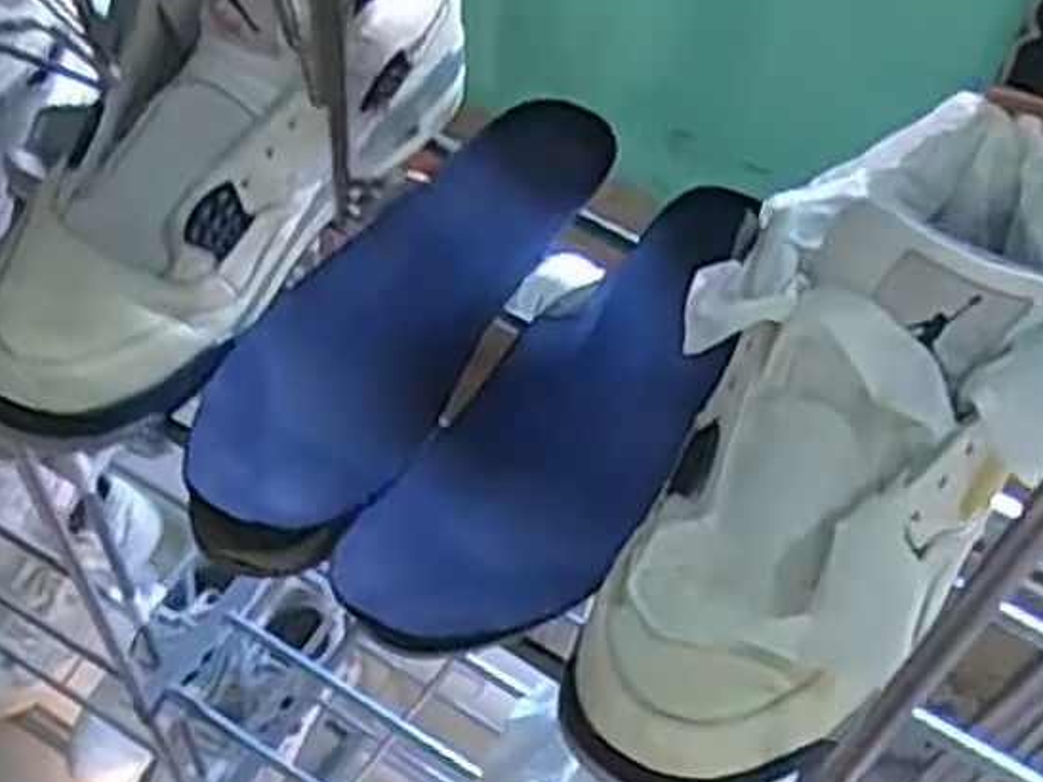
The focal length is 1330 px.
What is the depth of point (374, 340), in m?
0.553
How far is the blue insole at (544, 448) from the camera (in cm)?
54.5
